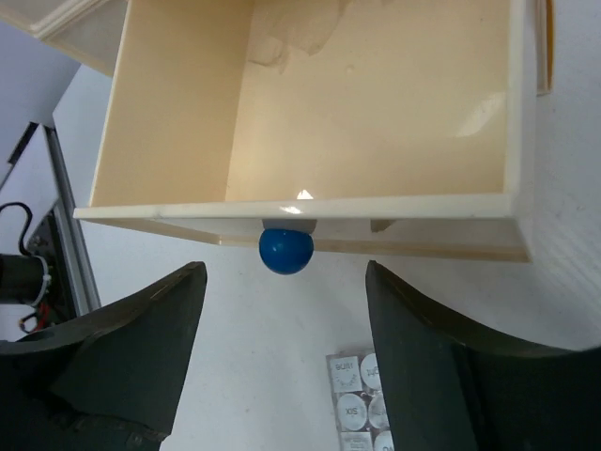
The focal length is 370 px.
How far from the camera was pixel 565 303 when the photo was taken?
0.18 m

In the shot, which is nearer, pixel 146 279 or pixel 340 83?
pixel 340 83

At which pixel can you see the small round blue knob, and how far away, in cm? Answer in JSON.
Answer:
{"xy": [286, 250], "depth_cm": 12.2}

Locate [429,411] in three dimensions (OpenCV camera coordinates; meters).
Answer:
(0.029, 0.040, 0.081)

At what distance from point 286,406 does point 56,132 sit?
2.033 feet

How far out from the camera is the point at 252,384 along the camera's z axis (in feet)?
0.90

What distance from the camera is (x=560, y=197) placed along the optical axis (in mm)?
184

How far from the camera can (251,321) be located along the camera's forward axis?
28.4cm

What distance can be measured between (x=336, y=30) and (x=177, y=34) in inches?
2.97

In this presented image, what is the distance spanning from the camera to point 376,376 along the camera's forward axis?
21.0 cm

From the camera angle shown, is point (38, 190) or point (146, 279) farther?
point (38, 190)

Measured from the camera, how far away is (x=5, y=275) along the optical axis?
428mm

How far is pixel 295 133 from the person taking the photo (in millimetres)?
178

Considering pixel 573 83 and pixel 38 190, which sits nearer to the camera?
pixel 573 83

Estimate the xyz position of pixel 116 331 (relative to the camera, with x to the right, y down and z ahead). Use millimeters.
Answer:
(-41, 22, 81)

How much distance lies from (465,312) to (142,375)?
169 mm

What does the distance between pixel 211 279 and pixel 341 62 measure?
21.3 centimetres

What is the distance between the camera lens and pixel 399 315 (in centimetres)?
10.4
